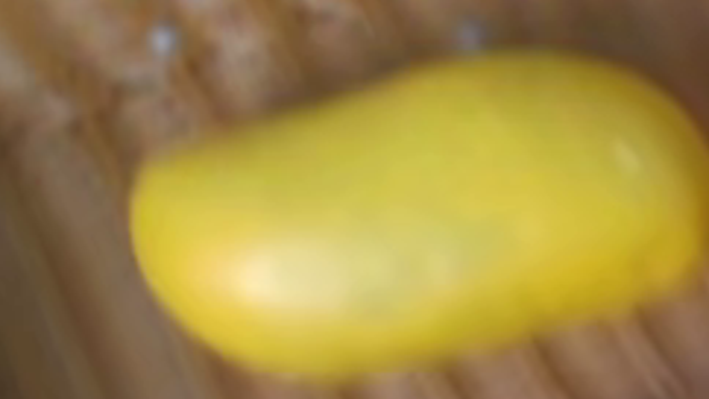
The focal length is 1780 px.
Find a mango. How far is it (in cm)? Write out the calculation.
Position in the image: (432, 209)
Endpoints: (158, 293), (705, 141)
Size in the image = √((705 - 158)² + (293 - 141)²) = 568 px
True size ≈ 12.6 cm
Distance = focal length · true size / size in the image = 1780 · 12.6 / 568 = 39.5 cm
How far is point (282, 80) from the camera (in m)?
0.43
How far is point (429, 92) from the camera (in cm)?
38.5
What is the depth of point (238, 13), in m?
0.43
